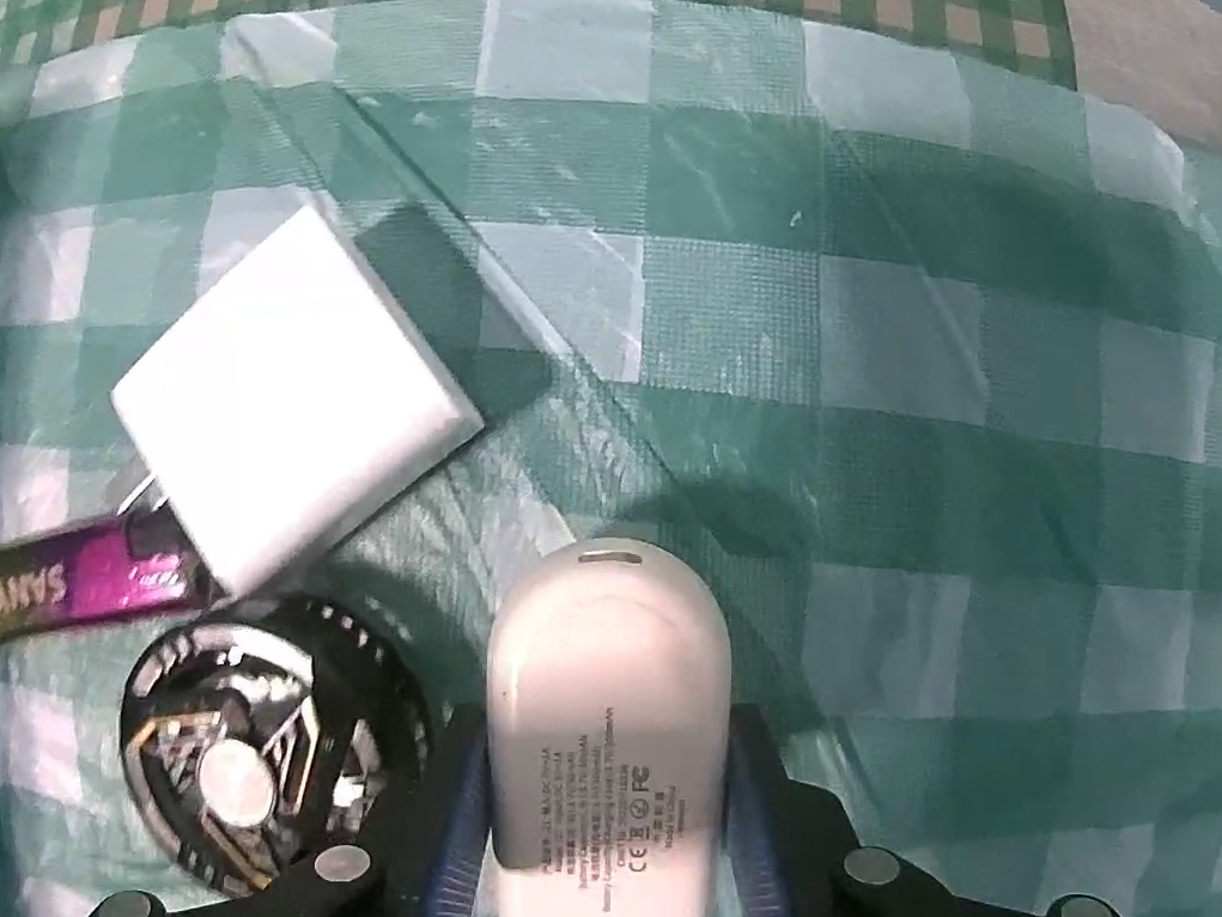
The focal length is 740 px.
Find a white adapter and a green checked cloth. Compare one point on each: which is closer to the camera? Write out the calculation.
White adapter: pixel (612, 638), depth: about 9.9 cm
Green checked cloth: pixel (1031, 427), depth: about 13.1 cm
Compare the depths: 9.9 < 13.1
Closer to the camera: white adapter
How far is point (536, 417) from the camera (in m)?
0.133
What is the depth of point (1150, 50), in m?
0.459
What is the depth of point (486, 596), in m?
0.135
